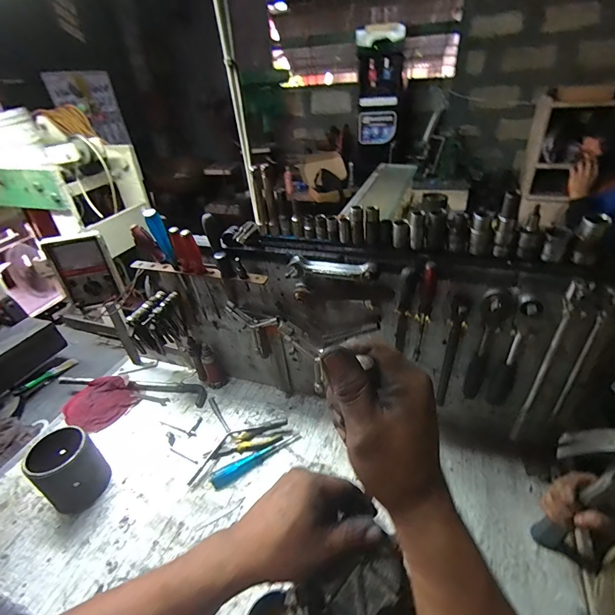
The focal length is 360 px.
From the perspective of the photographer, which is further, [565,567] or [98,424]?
[98,424]

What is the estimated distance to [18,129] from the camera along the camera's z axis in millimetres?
1180

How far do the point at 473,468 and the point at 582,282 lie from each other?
411mm

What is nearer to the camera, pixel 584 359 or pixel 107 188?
pixel 584 359

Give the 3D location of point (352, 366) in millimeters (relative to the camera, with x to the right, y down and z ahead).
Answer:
(31, 41, 250)

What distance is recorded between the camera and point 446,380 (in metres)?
0.700

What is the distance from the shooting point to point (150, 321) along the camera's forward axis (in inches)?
31.35

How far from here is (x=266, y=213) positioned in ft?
2.195

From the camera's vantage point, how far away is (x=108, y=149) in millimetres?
1333

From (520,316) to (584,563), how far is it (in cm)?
40.3

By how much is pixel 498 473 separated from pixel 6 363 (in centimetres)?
118.9

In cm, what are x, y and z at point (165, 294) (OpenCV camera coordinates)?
(-33.5, -3.0, 86.3)

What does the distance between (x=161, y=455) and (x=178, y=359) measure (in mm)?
304

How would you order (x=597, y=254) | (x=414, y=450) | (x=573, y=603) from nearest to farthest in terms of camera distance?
(x=414, y=450), (x=573, y=603), (x=597, y=254)

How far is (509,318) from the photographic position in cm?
57.6

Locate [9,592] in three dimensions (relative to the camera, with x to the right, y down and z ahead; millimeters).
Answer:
(-499, 476, 609)

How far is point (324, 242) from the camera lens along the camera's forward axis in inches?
25.81

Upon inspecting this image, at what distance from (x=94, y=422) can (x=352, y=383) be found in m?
0.875

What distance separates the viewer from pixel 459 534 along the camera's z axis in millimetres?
244

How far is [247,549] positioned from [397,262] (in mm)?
455

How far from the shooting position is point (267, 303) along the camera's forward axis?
782 mm

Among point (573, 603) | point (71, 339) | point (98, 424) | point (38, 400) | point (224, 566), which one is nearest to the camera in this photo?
point (224, 566)

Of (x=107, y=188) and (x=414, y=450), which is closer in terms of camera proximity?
(x=414, y=450)
